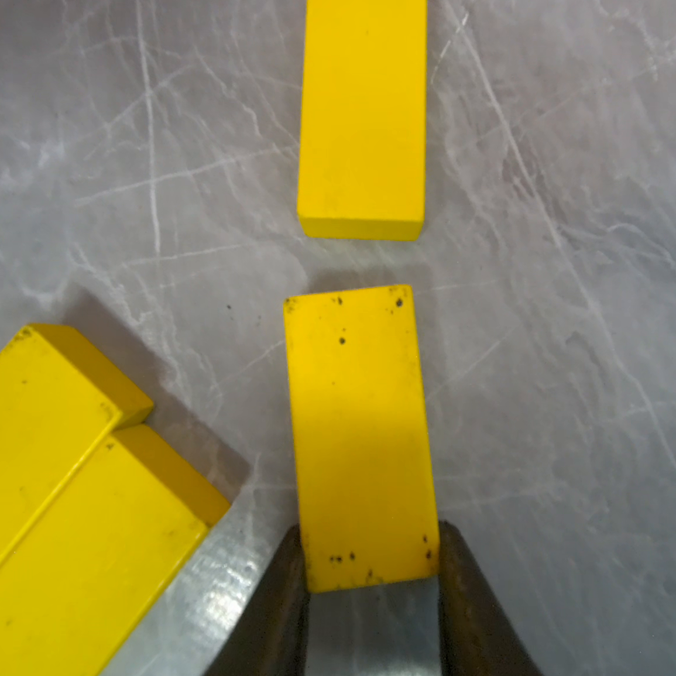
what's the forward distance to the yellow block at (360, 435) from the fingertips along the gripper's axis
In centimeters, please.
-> 0.5 centimeters.
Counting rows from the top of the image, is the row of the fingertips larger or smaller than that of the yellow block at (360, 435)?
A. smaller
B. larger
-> B.
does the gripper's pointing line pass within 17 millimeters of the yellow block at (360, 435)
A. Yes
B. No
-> B.
